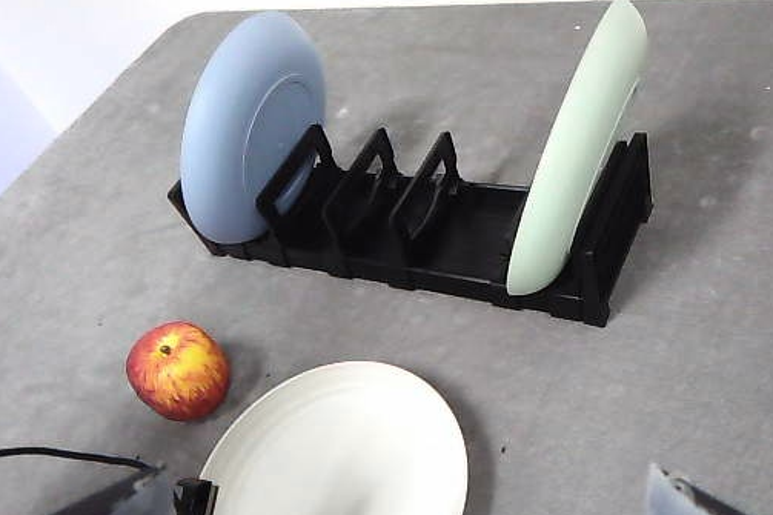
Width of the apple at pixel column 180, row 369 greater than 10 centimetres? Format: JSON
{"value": false}

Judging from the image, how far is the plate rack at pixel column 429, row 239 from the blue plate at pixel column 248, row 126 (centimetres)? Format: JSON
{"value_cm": 17}

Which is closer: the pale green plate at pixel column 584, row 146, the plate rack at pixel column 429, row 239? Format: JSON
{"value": "pale green plate"}

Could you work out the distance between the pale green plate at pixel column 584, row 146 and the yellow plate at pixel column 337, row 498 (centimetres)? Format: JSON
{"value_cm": 28}

